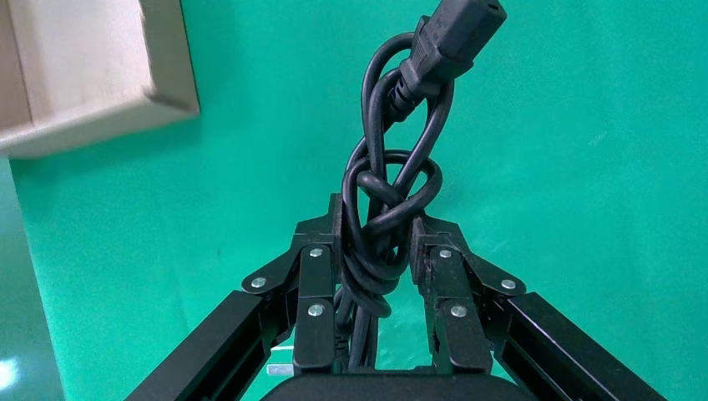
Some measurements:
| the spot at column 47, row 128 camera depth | 275 mm |
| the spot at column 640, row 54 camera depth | 223 mm |
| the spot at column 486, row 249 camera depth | 253 mm |
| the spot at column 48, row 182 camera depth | 323 mm |
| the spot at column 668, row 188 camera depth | 227 mm |
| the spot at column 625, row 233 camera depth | 234 mm |
